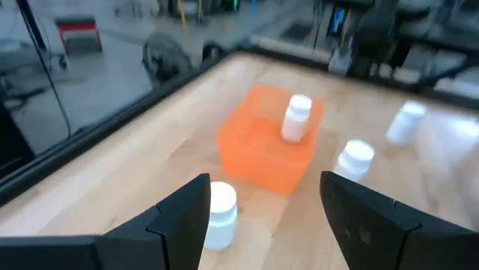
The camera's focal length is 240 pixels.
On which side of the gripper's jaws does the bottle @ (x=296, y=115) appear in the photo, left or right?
right
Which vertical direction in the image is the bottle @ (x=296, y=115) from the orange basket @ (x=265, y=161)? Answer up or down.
up
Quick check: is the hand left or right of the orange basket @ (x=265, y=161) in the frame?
left
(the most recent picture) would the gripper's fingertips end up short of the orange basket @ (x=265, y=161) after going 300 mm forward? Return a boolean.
false
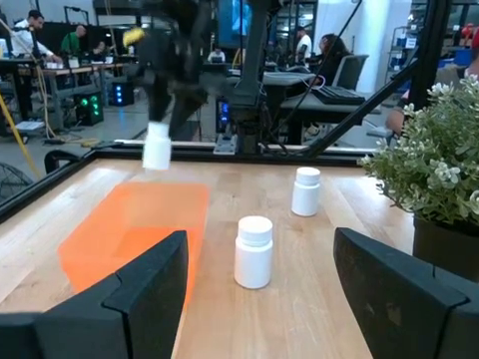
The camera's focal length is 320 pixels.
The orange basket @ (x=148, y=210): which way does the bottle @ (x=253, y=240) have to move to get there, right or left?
left
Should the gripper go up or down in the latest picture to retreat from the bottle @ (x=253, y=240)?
up
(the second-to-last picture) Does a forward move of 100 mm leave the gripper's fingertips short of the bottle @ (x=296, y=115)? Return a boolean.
true
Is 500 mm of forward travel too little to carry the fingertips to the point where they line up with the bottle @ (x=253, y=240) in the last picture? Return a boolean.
false
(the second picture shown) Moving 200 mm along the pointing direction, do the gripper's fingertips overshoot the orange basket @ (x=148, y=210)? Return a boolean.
false
